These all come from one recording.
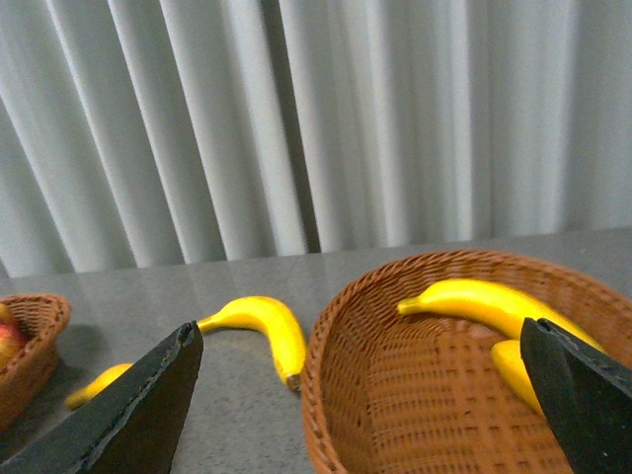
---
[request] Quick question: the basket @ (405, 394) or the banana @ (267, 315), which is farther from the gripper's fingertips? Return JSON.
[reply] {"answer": "banana"}
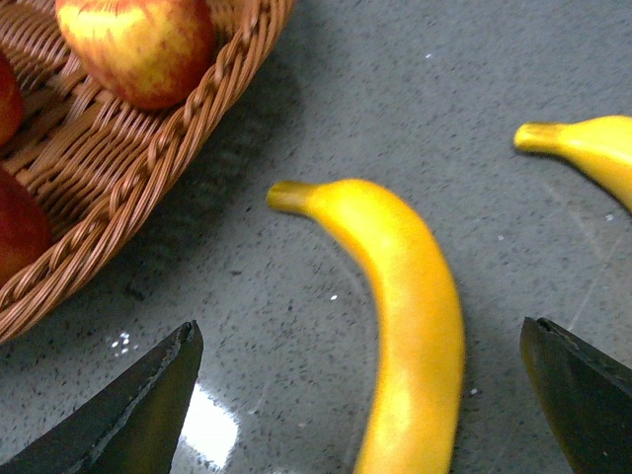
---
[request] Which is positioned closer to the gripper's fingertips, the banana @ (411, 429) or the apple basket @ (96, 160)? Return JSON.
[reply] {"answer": "banana"}
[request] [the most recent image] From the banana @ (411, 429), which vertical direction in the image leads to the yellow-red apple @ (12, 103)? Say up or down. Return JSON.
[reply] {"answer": "up"}
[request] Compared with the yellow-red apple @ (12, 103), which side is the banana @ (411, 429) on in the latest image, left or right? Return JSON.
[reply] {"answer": "right"}
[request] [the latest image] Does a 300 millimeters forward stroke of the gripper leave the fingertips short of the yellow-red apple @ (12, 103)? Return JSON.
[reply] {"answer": false}
